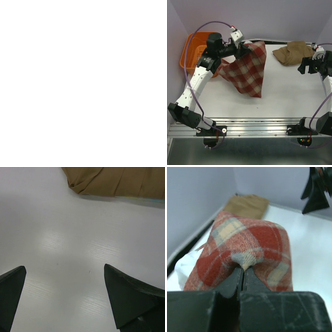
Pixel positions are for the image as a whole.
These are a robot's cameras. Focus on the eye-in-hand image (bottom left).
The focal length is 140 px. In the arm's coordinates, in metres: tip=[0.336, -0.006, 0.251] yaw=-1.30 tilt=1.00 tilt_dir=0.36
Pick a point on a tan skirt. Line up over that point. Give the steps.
Tan skirt: pixel (123, 180)
Going straight down, the gripper lands at: (78, 267)
Offset right in the picture: about 0.110 m
Offset up in the picture: about 0.197 m
Picture right, in the arm's axes = (cos(yaw), sin(yaw)) = (cos(-1.30), sin(-1.30)) = (0.267, -0.964)
Picture up, in the arm's axes = (-sin(yaw), cos(yaw)) = (0.964, 0.267)
Move = offset right * picture right + offset up * picture up = 0.110 * (0.267, -0.964) + 0.197 * (0.964, 0.267) = (0.219, -0.053) m
Target = tip + move = (0.336, -0.006) + (0.219, -0.053) = (0.555, -0.059) m
Length of the move = sqrt(0.219^2 + (-0.053)^2) = 0.225 m
Lined up before the move (within 0.02 m)? 0.225 >= 0.02, so no
